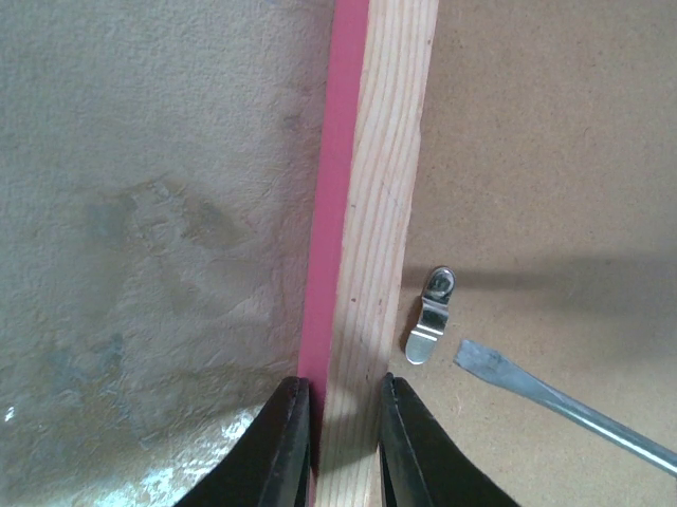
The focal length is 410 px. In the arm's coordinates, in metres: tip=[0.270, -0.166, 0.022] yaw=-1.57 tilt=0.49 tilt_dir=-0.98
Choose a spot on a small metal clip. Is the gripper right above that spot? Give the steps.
Small metal clip: at (434, 317)
Where the gripper would land: (345, 400)
Offset right in the picture: about 0.022 m
Offset up in the picture: about 0.018 m
Picture right, in the arm's axes = (cos(yaw), sin(yaw)) = (cos(-1.57), sin(-1.57)) = (0.001, -1.000)
Picture up, in the arm's axes = (-sin(yaw), cos(yaw)) = (1.000, 0.001)
Move = offset right * picture right + offset up * picture up = 0.022 * (0.001, -1.000) + 0.018 * (1.000, 0.001) = (0.018, -0.022) m
Target = tip + move = (0.270, -0.166) + (0.018, -0.022) = (0.288, -0.188) m
Length of the move = sqrt(0.018^2 + (-0.022)^2) = 0.028 m
Lined up (within 0.02 m)? 0.028 >= 0.02, so no
